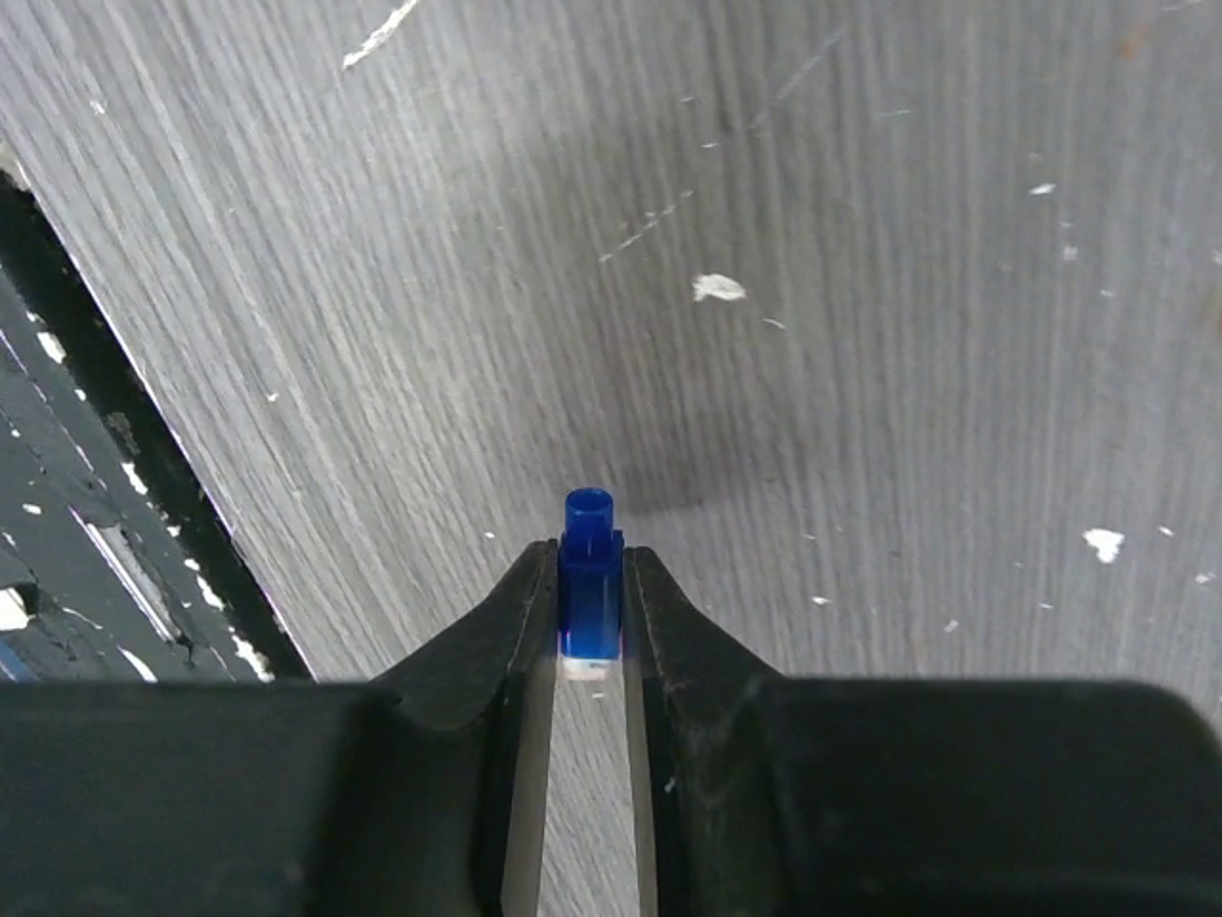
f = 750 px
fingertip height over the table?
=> 0.6 in.
